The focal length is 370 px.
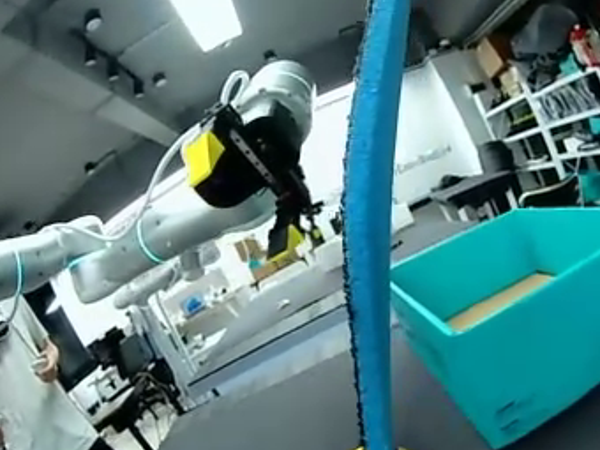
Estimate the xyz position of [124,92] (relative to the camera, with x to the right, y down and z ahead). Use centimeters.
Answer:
(-174.3, -135.7, 319.1)

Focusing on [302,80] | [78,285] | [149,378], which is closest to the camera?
[302,80]

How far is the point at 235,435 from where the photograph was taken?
614 mm

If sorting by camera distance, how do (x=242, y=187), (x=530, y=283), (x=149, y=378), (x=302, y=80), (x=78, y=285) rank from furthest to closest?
1. (x=149, y=378)
2. (x=78, y=285)
3. (x=530, y=283)
4. (x=302, y=80)
5. (x=242, y=187)

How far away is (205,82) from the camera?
451.3cm

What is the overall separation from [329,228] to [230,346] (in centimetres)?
270.6

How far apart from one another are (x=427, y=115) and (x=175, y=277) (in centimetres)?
414.2

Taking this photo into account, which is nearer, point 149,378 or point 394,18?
point 394,18

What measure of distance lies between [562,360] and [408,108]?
5.006 metres

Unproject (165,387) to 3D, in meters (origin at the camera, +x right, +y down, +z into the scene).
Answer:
(-0.930, 0.982, 2.155)

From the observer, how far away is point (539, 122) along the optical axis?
3272 millimetres

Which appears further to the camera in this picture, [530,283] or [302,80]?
[530,283]

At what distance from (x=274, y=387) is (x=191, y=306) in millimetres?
4187

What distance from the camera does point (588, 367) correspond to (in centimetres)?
25.9

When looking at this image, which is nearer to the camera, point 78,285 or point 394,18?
point 394,18

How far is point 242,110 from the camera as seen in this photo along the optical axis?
40.7cm

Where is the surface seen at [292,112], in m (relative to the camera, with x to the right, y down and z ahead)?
(-0.013, -0.130, 0.414)

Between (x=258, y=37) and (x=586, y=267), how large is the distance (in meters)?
4.541

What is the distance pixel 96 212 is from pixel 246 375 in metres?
4.847

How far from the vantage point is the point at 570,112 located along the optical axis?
2695 mm

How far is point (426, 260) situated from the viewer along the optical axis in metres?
0.613

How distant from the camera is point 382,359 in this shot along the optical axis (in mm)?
74

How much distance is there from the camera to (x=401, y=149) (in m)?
4.783
